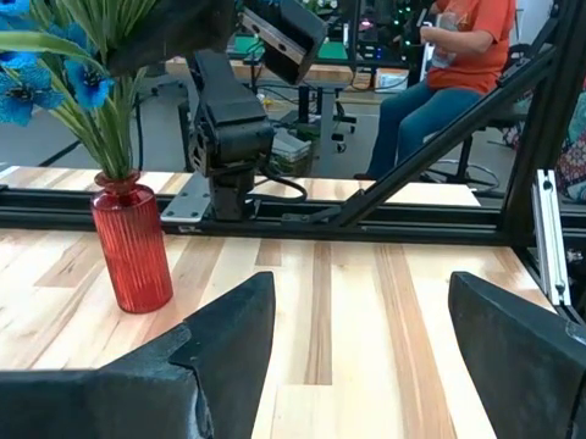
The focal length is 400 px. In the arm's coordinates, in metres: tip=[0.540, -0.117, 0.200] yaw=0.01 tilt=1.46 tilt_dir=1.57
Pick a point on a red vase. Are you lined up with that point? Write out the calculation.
Red vase: pixel (133, 244)
Spot straight below the gripper: below the image
Error right in the image ~ -0.171 m
Error up in the image ~ 0.210 m
Image right, in the arm's axes = (cos(yaw), sin(yaw)) = (cos(0.01), sin(0.01)) = (1.000, 0.010)
Image up, in the arm's axes = (-sin(yaw), cos(yaw)) = (-0.010, 1.000)
Move = error right * image right + error up * image up = -0.171 * (1.000, 0.010) + 0.210 * (-0.010, 1.000) = (-0.173, 0.208) m
New position = tip + move = (0.540, -0.117) + (-0.173, 0.208) = (0.367, 0.091) m
Length of the move = sqrt((-0.173)**2 + 0.208**2) = 0.271 m
Lined up (within 0.02 m)? 0.271 >= 0.02, so no
